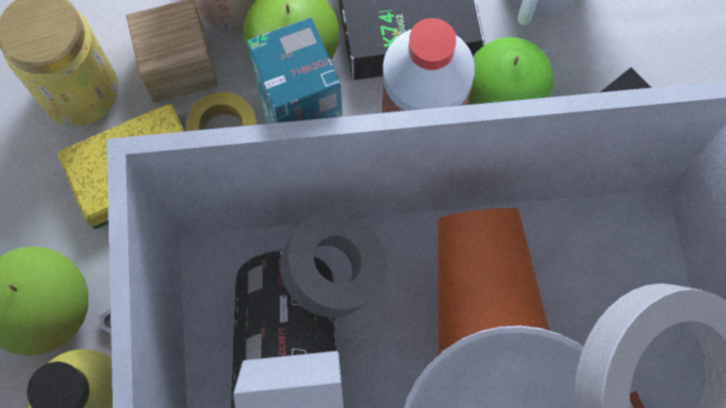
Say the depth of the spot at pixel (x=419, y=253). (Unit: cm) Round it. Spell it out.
seventy-one centimetres
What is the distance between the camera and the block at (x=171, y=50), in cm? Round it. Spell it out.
seventy-one centimetres
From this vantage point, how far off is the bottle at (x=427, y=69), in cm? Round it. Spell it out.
sixty-three centimetres
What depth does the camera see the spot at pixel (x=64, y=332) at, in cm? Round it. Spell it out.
sixty-six centimetres
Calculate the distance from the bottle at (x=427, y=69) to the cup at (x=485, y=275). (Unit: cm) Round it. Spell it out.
fourteen centimetres
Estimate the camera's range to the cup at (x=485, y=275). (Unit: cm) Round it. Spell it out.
sixty-one centimetres
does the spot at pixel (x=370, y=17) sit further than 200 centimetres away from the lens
no
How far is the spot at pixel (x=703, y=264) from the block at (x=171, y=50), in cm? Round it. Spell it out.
forty centimetres
